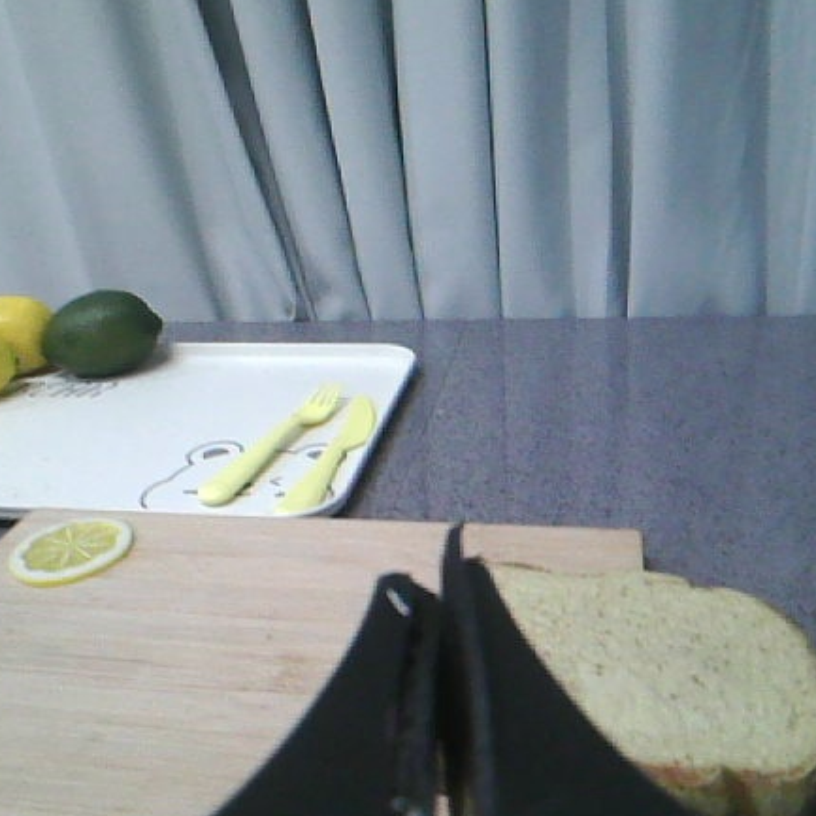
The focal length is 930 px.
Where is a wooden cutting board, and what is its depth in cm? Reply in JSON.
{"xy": [78, 718], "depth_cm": 36.0}
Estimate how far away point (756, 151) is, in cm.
73.2
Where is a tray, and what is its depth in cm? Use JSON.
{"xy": [129, 443], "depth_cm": 61.8}
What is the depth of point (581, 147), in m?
0.742
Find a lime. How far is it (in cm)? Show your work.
Pixel: (104, 332)
Edges: (44, 334), (159, 334)
Apparent size = 159 - 44 = 115 px
Actual size: about 8.5 cm
Depth = focal length * actual size / apparent size = 930 * 8.5 / 115 = 68.7 cm
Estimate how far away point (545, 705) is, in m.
0.081
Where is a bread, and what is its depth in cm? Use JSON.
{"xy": [694, 679], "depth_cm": 33.1}
